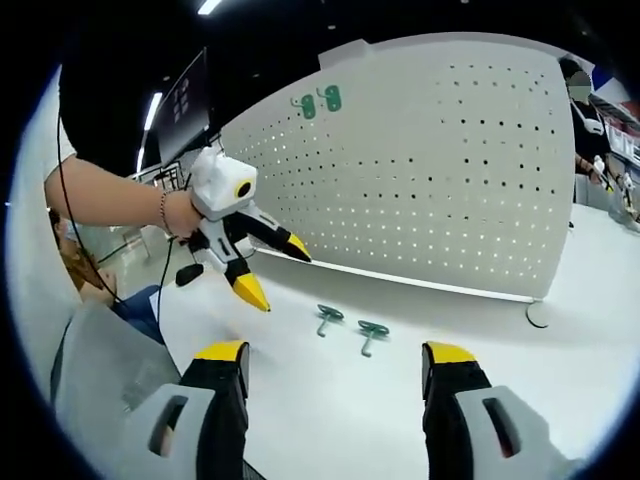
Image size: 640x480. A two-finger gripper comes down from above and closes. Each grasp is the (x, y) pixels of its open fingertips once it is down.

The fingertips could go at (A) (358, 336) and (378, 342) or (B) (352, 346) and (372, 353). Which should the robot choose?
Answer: A

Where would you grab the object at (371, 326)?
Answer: [[355, 322], [394, 338]]

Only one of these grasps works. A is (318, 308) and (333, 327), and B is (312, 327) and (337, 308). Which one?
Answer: B

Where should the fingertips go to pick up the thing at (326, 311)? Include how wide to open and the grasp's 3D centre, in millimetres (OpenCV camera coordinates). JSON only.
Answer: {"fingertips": [[328, 303], [331, 331]], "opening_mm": 61, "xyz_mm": [-3, 106, 306]}

